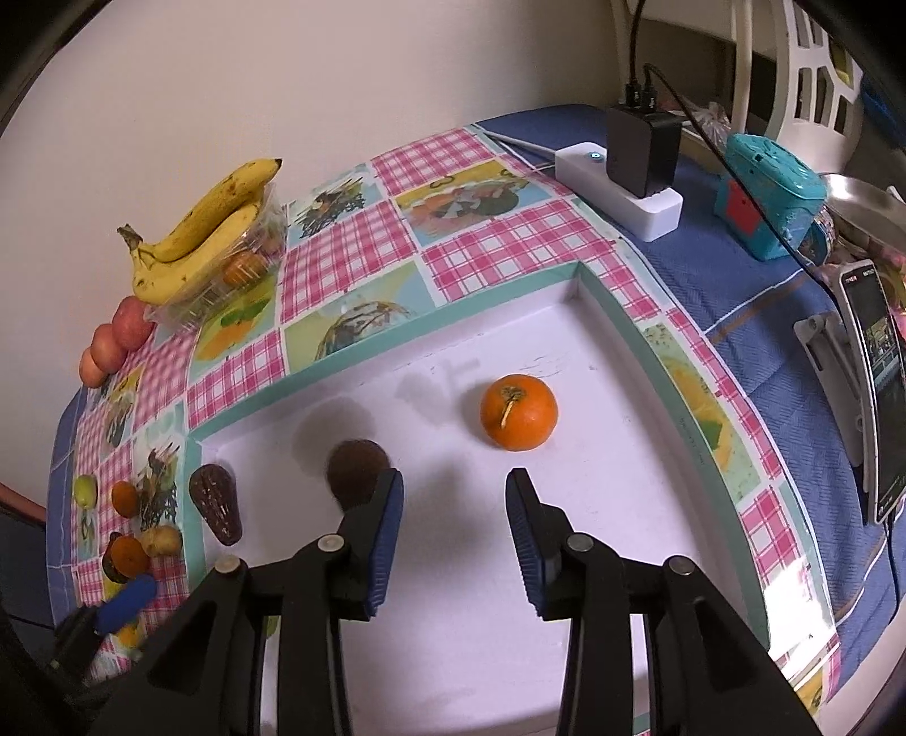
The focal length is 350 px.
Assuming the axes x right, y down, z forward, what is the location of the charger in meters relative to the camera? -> (0.126, -0.161, 0.196)
